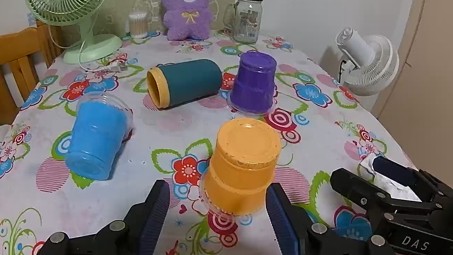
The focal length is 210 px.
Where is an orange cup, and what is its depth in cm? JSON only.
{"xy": [241, 165], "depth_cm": 15.4}
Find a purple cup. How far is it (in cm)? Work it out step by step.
Pixel: (254, 83)
Endpoints: (235, 77), (275, 90)
Size in pixels = sqrt((275 - 235)^2 + (90 - 77)^2) = 42 px
True size: about 6.1 cm
Depth = focal length * true size / size in pixels = 210 * 6.1 / 42 = 30.5 cm
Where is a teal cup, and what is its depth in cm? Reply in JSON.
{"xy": [184, 87], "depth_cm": 30.1}
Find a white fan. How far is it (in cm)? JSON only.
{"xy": [368, 64], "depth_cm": 64.4}
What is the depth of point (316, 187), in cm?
23.0
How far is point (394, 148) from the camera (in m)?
0.290
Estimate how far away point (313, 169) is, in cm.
24.9
